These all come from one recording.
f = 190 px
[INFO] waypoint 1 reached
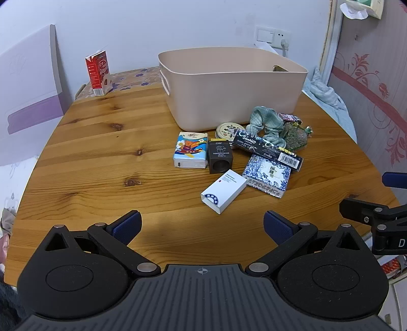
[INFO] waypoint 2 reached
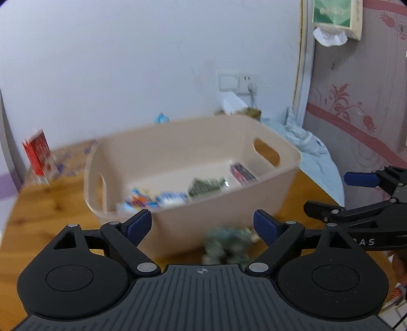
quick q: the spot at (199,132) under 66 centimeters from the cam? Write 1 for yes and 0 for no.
1
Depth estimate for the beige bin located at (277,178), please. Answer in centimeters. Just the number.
22.4
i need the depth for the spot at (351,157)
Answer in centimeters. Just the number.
57.0
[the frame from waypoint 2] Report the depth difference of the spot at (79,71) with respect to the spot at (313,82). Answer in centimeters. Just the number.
-22.7
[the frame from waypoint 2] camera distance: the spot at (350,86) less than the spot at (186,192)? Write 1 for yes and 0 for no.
0
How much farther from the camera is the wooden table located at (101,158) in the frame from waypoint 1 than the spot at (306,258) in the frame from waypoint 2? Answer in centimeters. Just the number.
24.3
